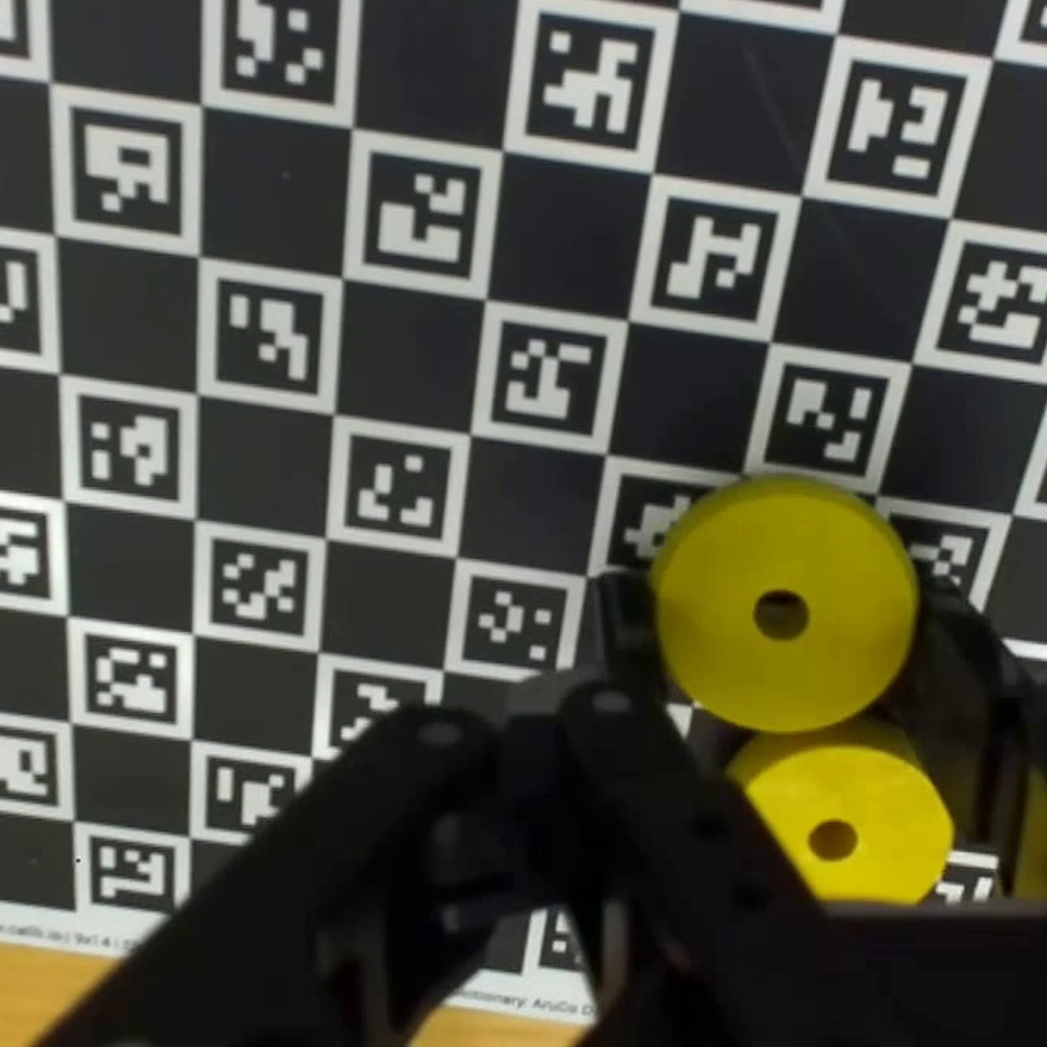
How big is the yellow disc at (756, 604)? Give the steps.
True size: about 3.5 cm
Edges: (656, 604), (916, 604)
Size in the image = 916 - 656 = 260 px
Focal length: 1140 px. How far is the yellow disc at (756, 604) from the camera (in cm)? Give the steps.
Depth = focal length * true size / size in the image = 1140 * 3.5 / 260 = 15.3 cm
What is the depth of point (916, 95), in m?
0.147
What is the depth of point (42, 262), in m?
0.160
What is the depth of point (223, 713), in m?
0.187
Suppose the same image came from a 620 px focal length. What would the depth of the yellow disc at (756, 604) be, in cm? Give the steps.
Depth = focal length * true size / size in the image = 620 * 3.5 / 260 = 8.3 cm
